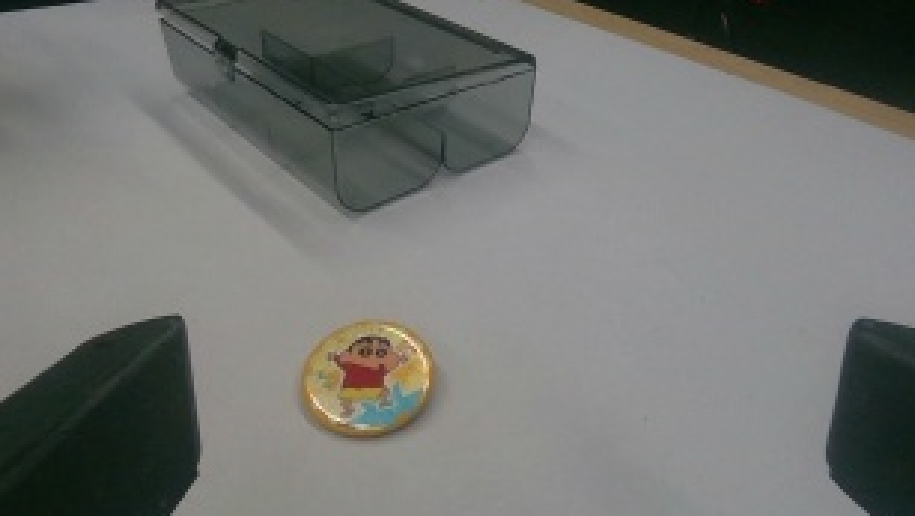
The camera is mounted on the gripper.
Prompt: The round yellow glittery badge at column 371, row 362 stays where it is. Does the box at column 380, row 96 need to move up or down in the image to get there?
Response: Down

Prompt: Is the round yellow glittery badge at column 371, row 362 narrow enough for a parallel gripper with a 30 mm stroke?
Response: No

